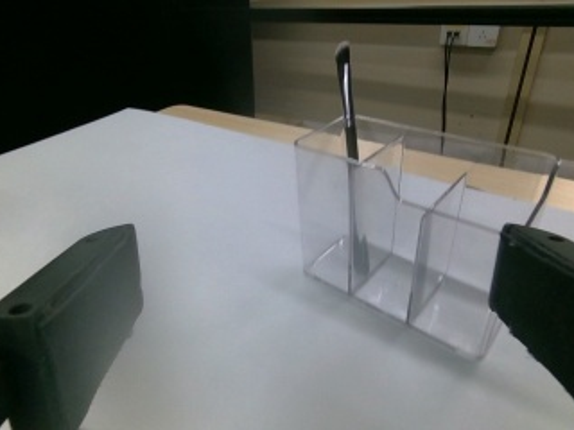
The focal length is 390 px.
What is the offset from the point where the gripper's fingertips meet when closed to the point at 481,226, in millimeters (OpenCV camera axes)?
(81, -1, 64)

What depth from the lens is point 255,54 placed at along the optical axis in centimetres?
175.2

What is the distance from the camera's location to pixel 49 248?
0.330 m

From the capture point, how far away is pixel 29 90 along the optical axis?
79.9 centimetres

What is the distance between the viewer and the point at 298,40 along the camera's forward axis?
1598mm

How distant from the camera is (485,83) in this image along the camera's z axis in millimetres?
1292

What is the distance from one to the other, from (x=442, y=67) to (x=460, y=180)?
129.1 centimetres

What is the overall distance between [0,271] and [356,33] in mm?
1438

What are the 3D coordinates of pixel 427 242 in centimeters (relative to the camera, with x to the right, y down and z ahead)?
(7.1, 1.4, 19.7)

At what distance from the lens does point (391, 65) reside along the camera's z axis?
1.428 m

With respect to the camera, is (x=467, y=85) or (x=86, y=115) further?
(x=467, y=85)

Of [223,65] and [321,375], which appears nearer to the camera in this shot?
[321,375]

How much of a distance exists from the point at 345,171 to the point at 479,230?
0.072 m

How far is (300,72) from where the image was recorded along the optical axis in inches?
65.52

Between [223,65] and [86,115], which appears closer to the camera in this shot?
[86,115]

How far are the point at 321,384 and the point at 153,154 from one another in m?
0.371

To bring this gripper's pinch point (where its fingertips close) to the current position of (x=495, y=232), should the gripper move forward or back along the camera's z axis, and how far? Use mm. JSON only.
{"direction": "forward", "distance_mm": 60}

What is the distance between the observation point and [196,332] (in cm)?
24.3

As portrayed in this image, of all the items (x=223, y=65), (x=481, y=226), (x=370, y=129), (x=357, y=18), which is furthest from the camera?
(x=223, y=65)

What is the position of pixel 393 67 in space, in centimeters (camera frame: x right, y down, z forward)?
(39.1, -54.3, 142.8)

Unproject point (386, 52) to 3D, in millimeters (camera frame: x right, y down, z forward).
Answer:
(363, -592, 1420)

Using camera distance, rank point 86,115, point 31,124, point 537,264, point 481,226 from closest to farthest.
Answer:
point 537,264 → point 481,226 → point 31,124 → point 86,115

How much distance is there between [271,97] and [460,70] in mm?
827

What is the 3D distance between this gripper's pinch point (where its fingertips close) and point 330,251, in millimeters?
143

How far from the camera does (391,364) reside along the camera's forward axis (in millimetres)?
216

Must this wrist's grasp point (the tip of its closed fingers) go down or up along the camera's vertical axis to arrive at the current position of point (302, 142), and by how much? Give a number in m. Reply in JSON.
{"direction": "up", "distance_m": 0.050}

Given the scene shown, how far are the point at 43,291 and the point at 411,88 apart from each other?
60.02 inches
